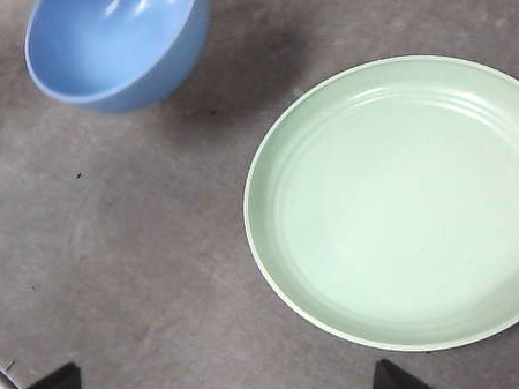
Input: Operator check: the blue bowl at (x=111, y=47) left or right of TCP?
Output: Left, I think.
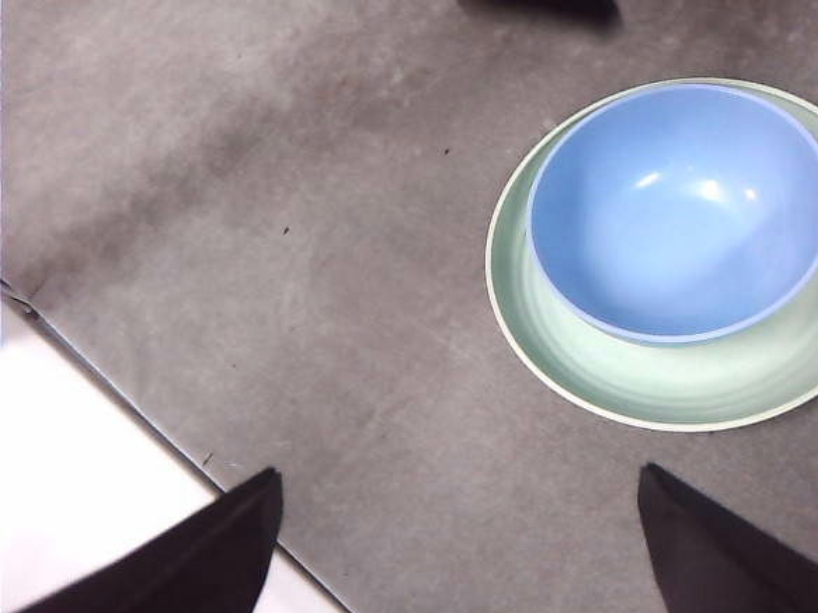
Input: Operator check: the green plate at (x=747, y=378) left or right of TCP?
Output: Right, I think.
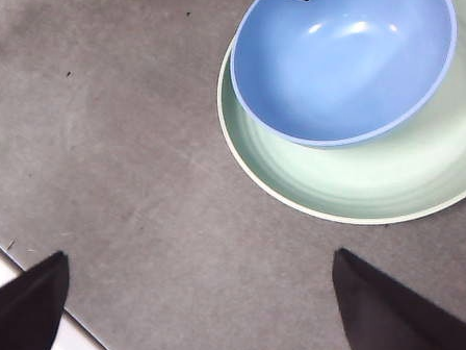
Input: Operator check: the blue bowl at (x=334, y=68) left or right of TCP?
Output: Right, I think.
